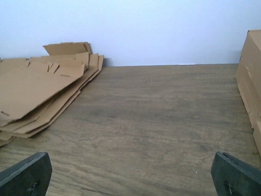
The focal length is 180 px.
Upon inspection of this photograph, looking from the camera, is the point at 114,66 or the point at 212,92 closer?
the point at 212,92

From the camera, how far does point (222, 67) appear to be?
47.5cm

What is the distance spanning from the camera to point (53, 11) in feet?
1.863

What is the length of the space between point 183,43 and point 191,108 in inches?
9.34

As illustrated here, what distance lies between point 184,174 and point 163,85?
9.50 inches

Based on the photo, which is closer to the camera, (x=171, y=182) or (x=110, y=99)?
(x=171, y=182)

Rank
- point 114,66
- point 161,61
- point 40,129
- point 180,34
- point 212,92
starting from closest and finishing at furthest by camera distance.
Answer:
point 40,129 → point 212,92 → point 180,34 → point 161,61 → point 114,66

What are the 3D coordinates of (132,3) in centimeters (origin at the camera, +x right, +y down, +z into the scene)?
(0.4, -26.1, 48.7)

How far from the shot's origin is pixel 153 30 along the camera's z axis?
517mm

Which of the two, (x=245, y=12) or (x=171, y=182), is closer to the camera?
(x=171, y=182)

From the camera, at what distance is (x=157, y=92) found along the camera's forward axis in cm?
42.7

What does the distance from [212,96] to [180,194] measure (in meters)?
0.228

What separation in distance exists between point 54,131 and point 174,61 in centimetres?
39.6

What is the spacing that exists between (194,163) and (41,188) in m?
0.228

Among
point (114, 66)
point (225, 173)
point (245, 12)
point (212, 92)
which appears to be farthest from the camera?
point (114, 66)

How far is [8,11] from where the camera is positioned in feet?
2.025

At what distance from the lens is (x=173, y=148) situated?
0.289 m

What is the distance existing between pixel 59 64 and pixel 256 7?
582 mm

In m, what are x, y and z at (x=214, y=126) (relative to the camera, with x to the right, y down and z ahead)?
(0.148, 0.050, 0.312)

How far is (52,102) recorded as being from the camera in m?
0.449

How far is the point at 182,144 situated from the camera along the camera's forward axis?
29.2 centimetres

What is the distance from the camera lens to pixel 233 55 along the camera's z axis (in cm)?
49.4

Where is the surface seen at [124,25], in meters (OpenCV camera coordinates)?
(-0.020, -0.219, 0.531)
